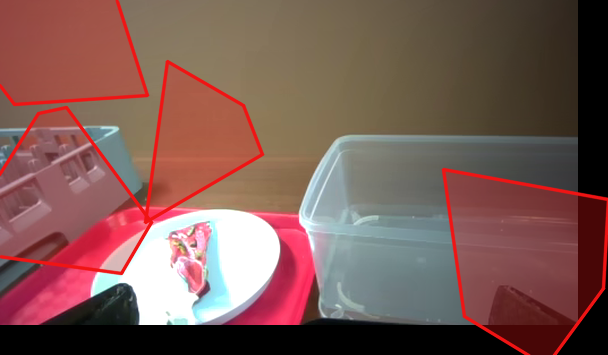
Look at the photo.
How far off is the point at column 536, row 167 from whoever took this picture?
Looks like 14.3 inches.
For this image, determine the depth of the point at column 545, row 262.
The camera is 8.9 inches from the point at column 545, row 262.
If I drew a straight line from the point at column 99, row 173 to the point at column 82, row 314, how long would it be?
roughly 19.2 inches
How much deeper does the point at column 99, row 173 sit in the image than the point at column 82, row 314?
The point at column 99, row 173 is farther by 17.2 inches.
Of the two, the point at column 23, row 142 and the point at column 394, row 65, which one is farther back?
The point at column 23, row 142.
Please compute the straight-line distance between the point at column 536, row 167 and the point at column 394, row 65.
It comes to 10.2 inches.
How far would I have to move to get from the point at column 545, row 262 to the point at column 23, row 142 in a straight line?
About 30.5 inches.
